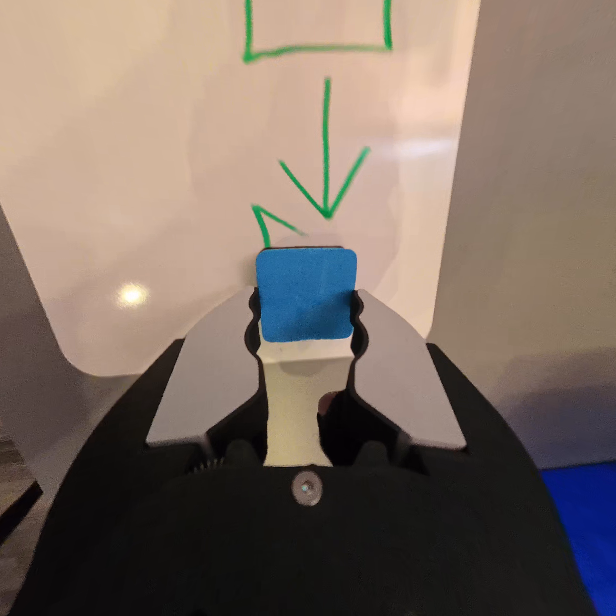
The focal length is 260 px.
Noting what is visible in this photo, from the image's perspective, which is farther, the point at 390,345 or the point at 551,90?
the point at 551,90

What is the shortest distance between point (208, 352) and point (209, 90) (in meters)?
0.119

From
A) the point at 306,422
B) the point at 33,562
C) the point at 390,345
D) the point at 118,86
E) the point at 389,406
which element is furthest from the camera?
the point at 306,422

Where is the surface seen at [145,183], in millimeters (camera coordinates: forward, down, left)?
(128, -62, 80)

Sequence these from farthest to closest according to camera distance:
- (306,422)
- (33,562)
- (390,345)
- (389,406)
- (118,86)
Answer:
1. (306,422)
2. (118,86)
3. (390,345)
4. (389,406)
5. (33,562)

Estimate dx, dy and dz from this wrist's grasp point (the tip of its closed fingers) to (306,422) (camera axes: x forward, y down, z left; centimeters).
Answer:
(4.6, 9.2, 0.1)

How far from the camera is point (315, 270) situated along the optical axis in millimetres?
129

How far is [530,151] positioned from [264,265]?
0.158 meters

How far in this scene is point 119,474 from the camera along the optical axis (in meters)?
0.055

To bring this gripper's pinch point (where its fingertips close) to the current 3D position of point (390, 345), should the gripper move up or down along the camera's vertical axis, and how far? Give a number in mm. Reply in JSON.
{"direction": "down", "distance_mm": 21}

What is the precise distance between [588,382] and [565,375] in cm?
2.5

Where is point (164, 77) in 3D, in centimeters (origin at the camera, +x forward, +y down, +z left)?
(11.5, -10.2, 6.4)

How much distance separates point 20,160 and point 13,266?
0.174 feet

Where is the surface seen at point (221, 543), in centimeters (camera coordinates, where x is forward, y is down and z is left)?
(4.3, 3.9, 1.4)

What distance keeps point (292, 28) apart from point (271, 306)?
124 millimetres

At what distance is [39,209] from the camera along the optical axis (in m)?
0.127

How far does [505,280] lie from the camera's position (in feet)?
0.551

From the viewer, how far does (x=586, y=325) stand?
0.613ft

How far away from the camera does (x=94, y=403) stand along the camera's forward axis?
166 millimetres

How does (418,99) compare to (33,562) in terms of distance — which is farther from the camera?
(418,99)

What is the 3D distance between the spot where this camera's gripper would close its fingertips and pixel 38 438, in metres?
0.203

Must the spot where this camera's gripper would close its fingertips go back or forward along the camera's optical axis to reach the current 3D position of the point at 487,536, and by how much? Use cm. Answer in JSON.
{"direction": "back", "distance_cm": 10.0}

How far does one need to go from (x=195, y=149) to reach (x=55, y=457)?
221 millimetres

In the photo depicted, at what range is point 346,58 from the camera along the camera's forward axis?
11.9 centimetres

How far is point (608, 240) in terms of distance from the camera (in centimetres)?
16.5

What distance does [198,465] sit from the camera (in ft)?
0.202

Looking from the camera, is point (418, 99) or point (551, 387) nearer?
point (418, 99)
